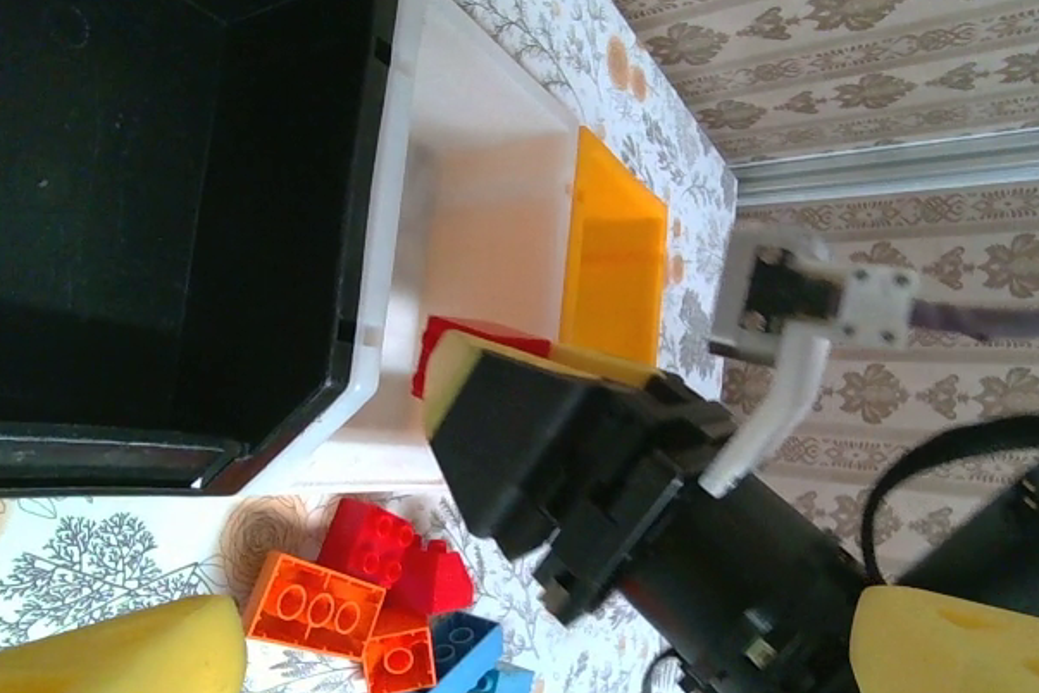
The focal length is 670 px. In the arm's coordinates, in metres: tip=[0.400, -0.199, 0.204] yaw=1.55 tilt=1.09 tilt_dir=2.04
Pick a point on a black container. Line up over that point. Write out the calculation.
Black container: at (178, 114)
Going straight down, the gripper lands at: (24, 503)
Gap right in the picture ≈ 0.055 m
Gap up in the picture ≈ 0.123 m
Picture right, in the arm's axes = (cos(yaw), sin(yaw)) = (cos(1.55), sin(1.55)) = (0.021, 1.000)
Picture up, in the arm's axes = (-sin(yaw), cos(yaw)) = (-1.000, 0.021)
Move = gap right · picture right + gap up · picture up = 0.055 · (0.021, 1.000) + 0.123 · (-1.000, 0.021) = (-0.122, 0.058) m
Goal = tip + move = (0.400, -0.199) + (-0.122, 0.058) = (0.278, -0.141) m
Distance to move = √((-0.122)² + 0.058²) = 0.135 m
Lined up before moving (within 0.02 m)? 0.135 ≥ 0.02, so no
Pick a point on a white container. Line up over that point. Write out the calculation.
White container: at (478, 142)
Going straight down, the gripper lands at: (24, 503)
Gap right in the picture ≈ 0.186 m
Gap up in the picture ≈ 0.142 m
Picture right, in the arm's axes = (cos(yaw), sin(yaw)) = (cos(1.55), sin(1.55)) = (0.021, 1.000)
Picture up, in the arm's axes = (-sin(yaw), cos(yaw)) = (-1.000, 0.021)
Move = gap right · picture right + gap up · picture up = 0.186 · (0.021, 1.000) + 0.142 · (-1.000, 0.021) = (-0.138, 0.189) m
Goal = tip + move = (0.400, -0.199) + (-0.138, 0.189) = (0.262, -0.010) m
Distance to move = √((-0.138)² + 0.189²) = 0.234 m
Lined up before moving (within 0.02 m)? 0.234 ≥ 0.02, so no
